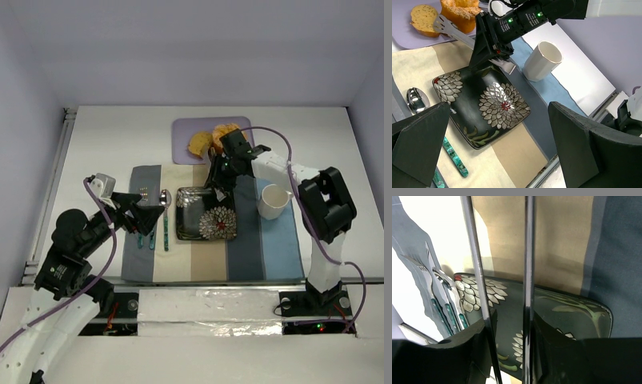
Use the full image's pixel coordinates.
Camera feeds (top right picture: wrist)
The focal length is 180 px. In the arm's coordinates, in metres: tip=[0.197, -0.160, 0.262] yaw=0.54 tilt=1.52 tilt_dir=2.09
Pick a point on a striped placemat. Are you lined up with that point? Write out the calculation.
Striped placemat: pixel (408, 64)
Going straight down, the gripper lands at: (450, 165)
Error right in the picture ≈ -0.133 m
Error up in the picture ≈ 0.206 m
Picture right, in the arm's axes = (cos(yaw), sin(yaw)) = (cos(0.54), sin(0.54)) = (0.858, 0.514)
Picture up, in the arm's axes = (-sin(yaw), cos(yaw)) = (-0.514, 0.858)
Move = error right × picture right + error up × picture up = -0.133 × (0.858, 0.514) + 0.206 × (-0.514, 0.858) = (-0.220, 0.108) m
Goal = tip + move = (0.197, -0.160) + (-0.220, 0.108) = (-0.023, -0.052) m
Length of the move = √((-0.220)² + 0.108²) = 0.245 m
Lined up (within 0.02 m)? 0.245 ≥ 0.02, so no
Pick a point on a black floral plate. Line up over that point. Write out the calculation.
Black floral plate: pixel (465, 110)
Going straight down, the gripper lands at: (450, 165)
Error right in the picture ≈ 0.013 m
Error up in the picture ≈ 0.118 m
Picture right, in the arm's axes = (cos(yaw), sin(yaw)) = (cos(0.54), sin(0.54)) = (0.858, 0.514)
Picture up, in the arm's axes = (-sin(yaw), cos(yaw)) = (-0.514, 0.858)
Move = error right × picture right + error up × picture up = 0.013 × (0.858, 0.514) + 0.118 × (-0.514, 0.858) = (-0.049, 0.108) m
Goal = tip + move = (0.197, -0.160) + (-0.049, 0.108) = (0.148, -0.052) m
Length of the move = √((-0.049)² + 0.108²) = 0.119 m
Lined up already (within 0.02 m)? 0.119 ≥ 0.02, so no
